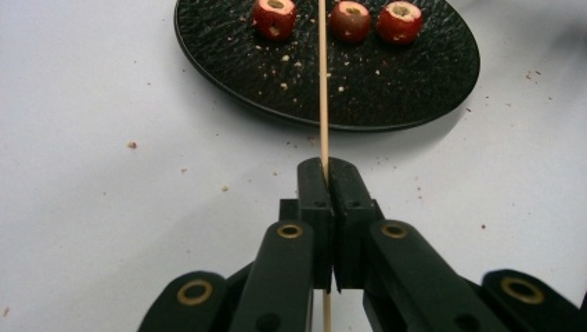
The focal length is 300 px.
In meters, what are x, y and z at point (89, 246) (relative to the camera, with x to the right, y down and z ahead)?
(-0.088, 0.035, 0.128)

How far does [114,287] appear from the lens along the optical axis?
0.12 metres

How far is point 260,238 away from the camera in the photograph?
5.46 inches

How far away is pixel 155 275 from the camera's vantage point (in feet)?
0.41

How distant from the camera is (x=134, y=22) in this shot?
216 mm

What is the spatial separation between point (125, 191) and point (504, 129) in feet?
0.76

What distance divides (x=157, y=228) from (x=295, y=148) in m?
0.08

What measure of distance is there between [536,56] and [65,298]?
355mm

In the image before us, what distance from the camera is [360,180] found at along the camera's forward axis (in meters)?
0.09

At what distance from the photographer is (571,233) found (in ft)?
0.52

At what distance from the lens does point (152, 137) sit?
6.41 inches

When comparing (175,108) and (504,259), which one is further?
(175,108)

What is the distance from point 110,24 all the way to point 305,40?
139 mm

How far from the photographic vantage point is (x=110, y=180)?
146mm

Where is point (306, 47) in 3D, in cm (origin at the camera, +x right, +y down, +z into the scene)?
(0.9, -8.2, 20.7)

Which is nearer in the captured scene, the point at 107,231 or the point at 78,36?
the point at 107,231

